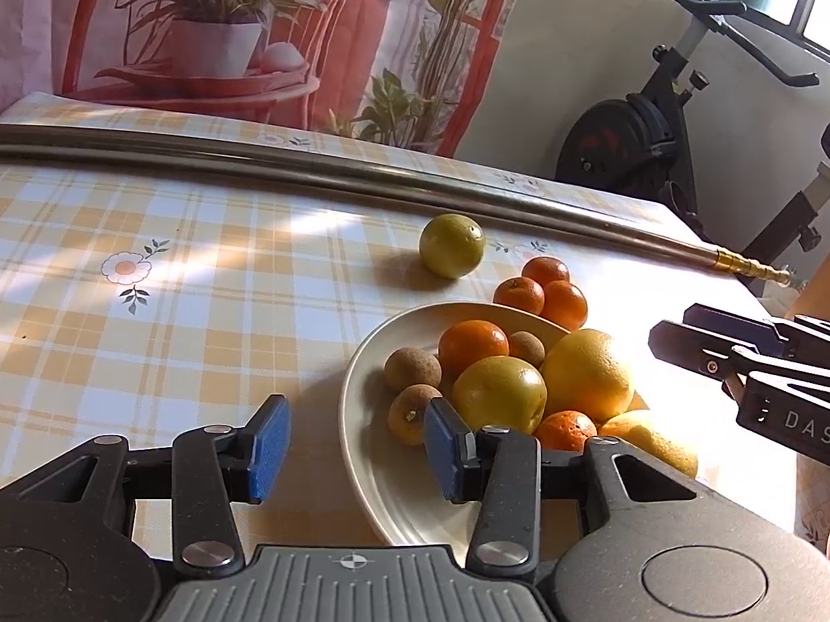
- Tell me if the green round fruit is wider than 3 cm. Write 1 for yes and 0 for no.
- 1
- Which has the lower depth value, the checked tablecloth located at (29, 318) or the green round fruit?
- The checked tablecloth.
- Of the orange and the long metal pole, which is a longer way from the camera?
- the long metal pole
